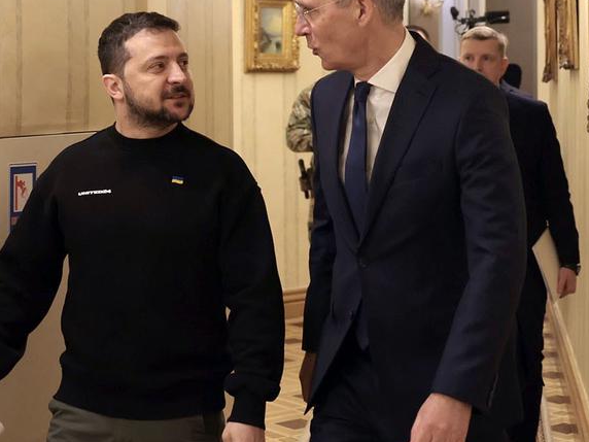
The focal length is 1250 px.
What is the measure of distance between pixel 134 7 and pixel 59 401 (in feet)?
5.20

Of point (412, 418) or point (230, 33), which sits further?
point (230, 33)

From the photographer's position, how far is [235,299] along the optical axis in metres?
3.01

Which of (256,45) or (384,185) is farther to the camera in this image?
(256,45)

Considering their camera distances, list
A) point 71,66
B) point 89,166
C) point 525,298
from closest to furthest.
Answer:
point 89,166, point 71,66, point 525,298

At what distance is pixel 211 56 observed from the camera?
4813 mm

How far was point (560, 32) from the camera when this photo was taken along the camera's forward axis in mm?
7345

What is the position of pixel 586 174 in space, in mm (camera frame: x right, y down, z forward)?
(1453, -231, 6229)

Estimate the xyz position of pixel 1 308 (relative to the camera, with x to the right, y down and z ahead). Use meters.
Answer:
(-0.72, 0.21, 3.07)

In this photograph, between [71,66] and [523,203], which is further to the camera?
[71,66]

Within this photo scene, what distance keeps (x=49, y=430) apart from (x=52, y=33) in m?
1.17

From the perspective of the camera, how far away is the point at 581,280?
21.9 feet

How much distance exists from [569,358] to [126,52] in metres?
4.80

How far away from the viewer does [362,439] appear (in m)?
2.82

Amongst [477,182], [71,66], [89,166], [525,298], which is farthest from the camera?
[525,298]

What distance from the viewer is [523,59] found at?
16316 mm

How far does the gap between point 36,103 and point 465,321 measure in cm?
154

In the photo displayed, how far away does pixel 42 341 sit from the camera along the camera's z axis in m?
3.64

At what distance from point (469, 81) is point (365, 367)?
669mm

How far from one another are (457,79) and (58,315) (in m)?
1.62

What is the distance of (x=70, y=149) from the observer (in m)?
3.11

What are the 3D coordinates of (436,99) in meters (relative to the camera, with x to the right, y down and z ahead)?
(0.30, -0.26, 2.67)

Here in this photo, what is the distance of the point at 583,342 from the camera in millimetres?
6474
